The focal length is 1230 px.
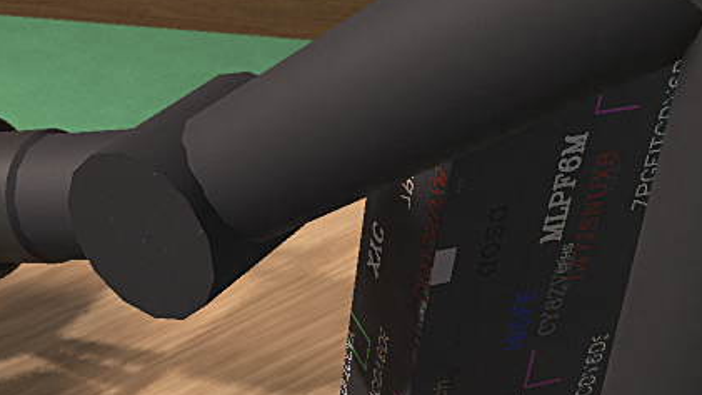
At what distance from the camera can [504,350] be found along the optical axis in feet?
1.584

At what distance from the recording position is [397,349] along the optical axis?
48.0cm

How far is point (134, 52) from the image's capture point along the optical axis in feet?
8.450

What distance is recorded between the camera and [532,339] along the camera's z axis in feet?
1.593

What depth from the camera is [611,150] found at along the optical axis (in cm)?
44.2

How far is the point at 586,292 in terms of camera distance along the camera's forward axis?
48.2 cm

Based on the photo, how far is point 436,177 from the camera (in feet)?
1.402
